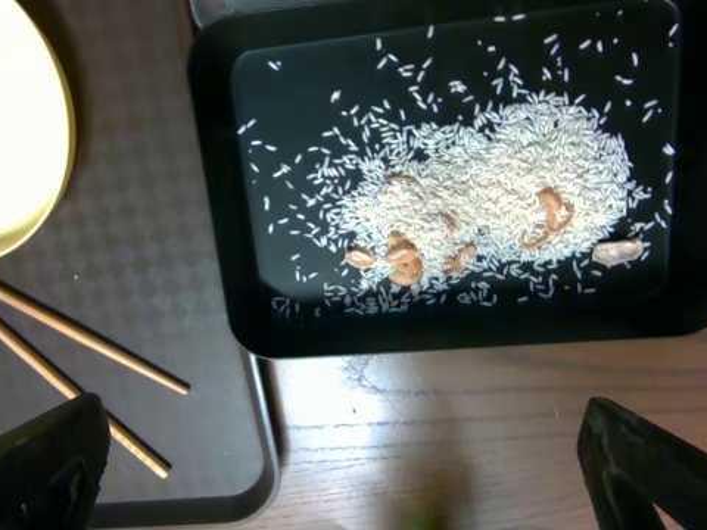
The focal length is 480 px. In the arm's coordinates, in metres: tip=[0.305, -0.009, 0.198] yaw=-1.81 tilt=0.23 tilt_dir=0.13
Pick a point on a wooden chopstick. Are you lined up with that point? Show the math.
Wooden chopstick: pixel (25, 352)
Where the gripper would land: (367, 249)
Error right in the image ≈ -0.243 m
Error up in the image ≈ -0.081 m
Image right, in the arm's axes = (cos(yaw), sin(yaw)) = (cos(-1.81), sin(-1.81)) = (-0.237, -0.972)
Image up, in the arm's axes = (-sin(yaw), cos(yaw)) = (0.972, -0.237)
Move = error right × image right + error up × image up = -0.243 × (-0.237, -0.972) + (-0.081) × (0.972, -0.237) = (-0.021, 0.255) m
Goal = tip + move = (0.305, -0.009) + (-0.021, 0.255) = (0.284, 0.246) m
Length of the move = √((-0.021)² + 0.255²) = 0.256 m
Lined up (within 0.02 m)? 0.256 ≥ 0.02, so no
